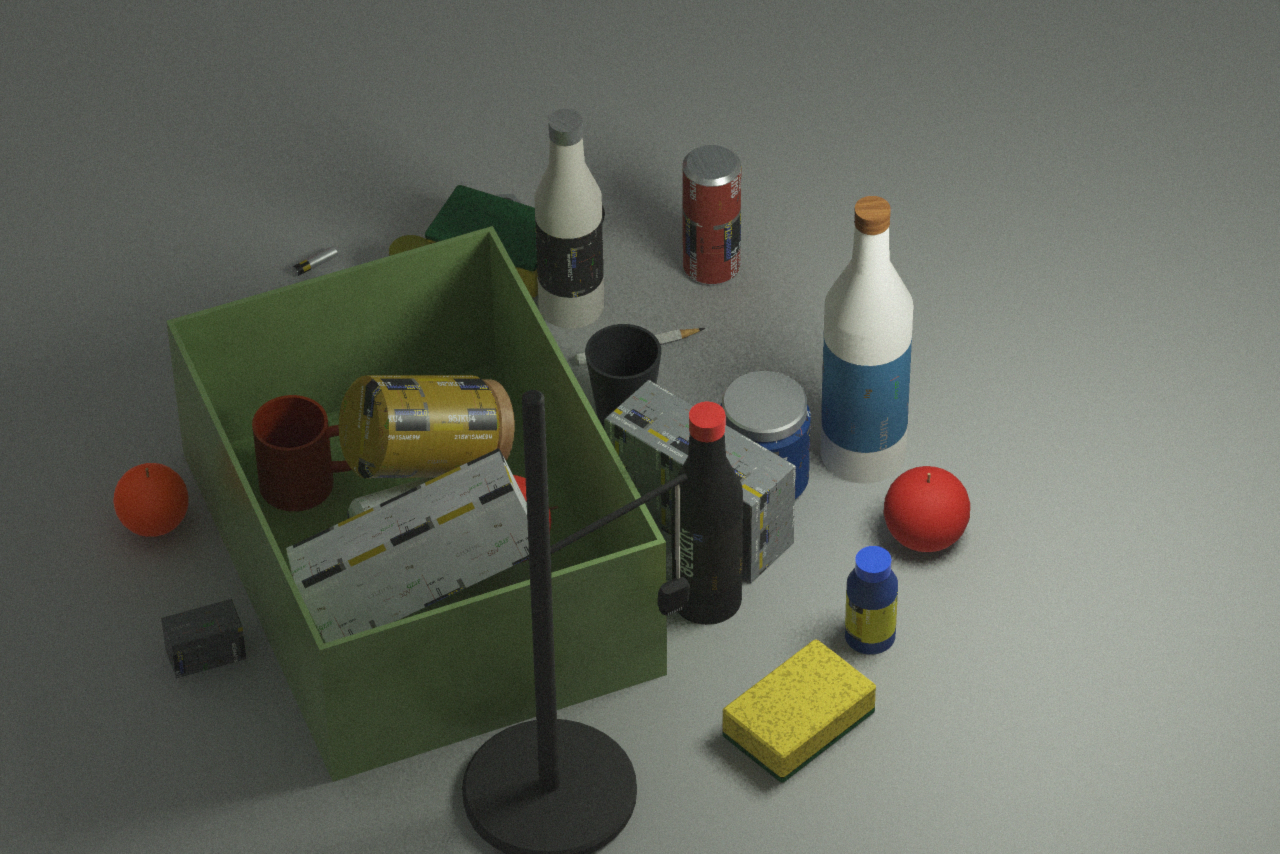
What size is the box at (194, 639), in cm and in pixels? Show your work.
Actual size: about 6.7 cm
Endpoints: (165, 648), (242, 627)
Size in the image = sqrt((242 - 165)^2 + (648 - 627)^2) = 80 px
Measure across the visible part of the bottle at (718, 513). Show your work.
Actual size: about 5.3 cm
Endpoints: (680, 513), (742, 513)
Size in the image = 742 - 680 = 62 px
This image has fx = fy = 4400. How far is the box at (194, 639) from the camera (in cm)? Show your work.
Distance = focal length * actual size / size in the image = 4400 * 6.7 / 80 = 368.5 cm
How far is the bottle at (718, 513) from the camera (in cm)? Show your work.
Distance = focal length * actual size / size in the image = 4400 * 5.3 / 62 = 376.1 cm
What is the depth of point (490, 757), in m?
3.651
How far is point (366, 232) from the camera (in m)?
4.095
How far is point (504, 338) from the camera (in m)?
3.914
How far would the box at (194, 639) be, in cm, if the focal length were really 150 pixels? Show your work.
Distance = focal length * actual size / size in the image = 150 * 6.7 / 80 = 12.6 cm
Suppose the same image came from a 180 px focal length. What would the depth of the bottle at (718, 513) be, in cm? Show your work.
Distance = focal length * actual size / size in the image = 180 * 5.3 / 62 = 15.4 cm
